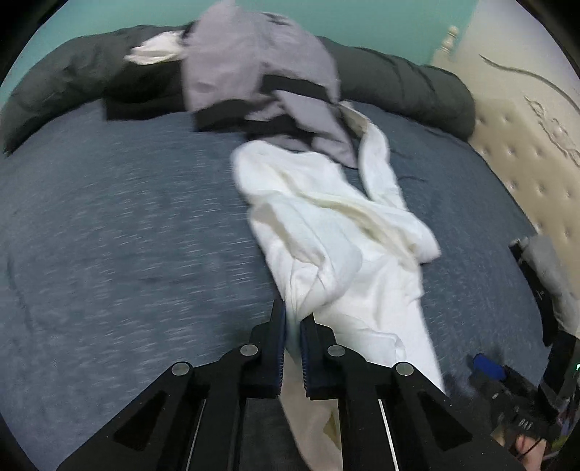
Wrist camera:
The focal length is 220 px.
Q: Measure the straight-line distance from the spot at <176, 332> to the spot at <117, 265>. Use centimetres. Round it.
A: Close to 9 cm.
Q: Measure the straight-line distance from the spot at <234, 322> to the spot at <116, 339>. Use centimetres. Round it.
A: Close to 11 cm.
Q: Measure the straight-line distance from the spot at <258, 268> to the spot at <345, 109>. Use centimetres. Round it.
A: Close to 36 cm.
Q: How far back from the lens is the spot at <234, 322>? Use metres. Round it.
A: Maybe 0.17 m.
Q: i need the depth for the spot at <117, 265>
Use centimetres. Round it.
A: 16 cm, roughly.
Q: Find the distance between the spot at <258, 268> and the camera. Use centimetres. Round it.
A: Roughly 20 cm.
